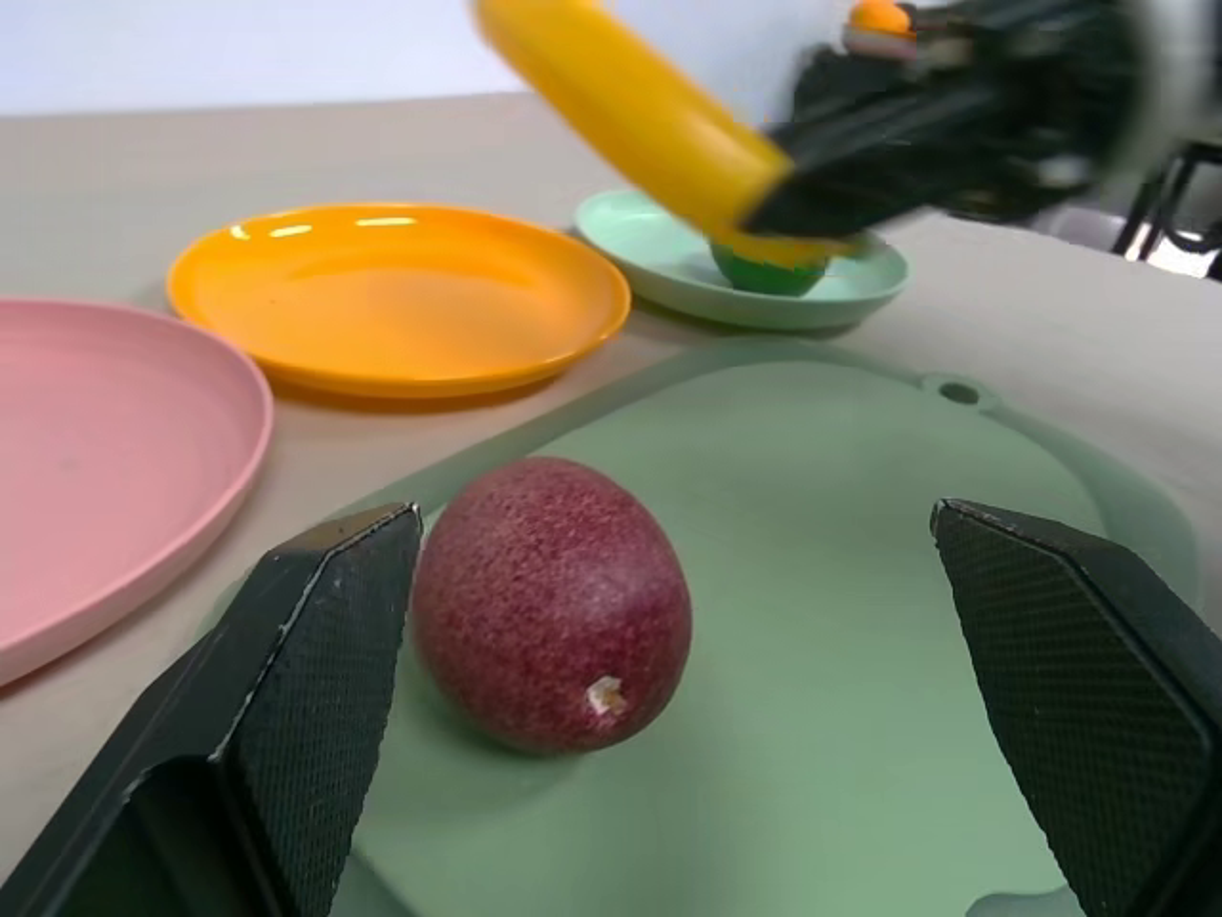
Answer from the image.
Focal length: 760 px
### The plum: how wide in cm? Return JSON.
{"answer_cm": 6.1}

